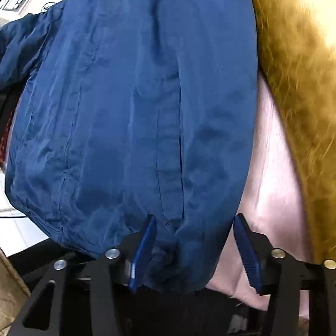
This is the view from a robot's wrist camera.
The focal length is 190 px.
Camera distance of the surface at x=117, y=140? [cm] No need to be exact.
17 centimeters

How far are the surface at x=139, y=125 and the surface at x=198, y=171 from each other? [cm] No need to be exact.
7 centimeters

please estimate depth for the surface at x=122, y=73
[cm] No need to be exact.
18 centimeters

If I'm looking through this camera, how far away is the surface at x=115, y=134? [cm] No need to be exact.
17 centimeters

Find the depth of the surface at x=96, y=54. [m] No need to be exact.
0.20 meters

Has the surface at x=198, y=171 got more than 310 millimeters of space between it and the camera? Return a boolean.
False

